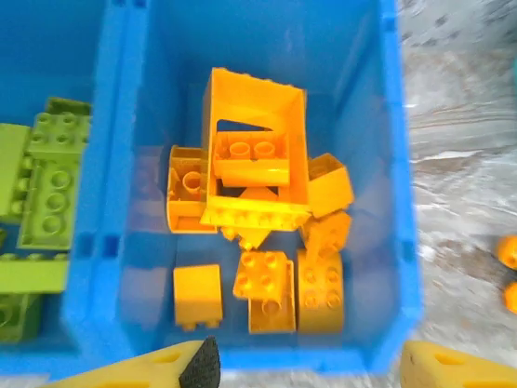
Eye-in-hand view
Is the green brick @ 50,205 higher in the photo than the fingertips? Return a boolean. True
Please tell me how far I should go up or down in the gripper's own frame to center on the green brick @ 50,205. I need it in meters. Down by 0.023 m
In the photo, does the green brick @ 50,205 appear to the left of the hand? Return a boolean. True
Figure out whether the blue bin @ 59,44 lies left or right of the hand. Left
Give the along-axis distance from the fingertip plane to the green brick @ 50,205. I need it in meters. 0.158 m
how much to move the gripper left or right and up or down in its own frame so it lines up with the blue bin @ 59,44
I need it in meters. Left by 0.178 m / up by 0.076 m
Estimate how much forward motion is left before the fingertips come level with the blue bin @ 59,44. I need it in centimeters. 21.8 cm
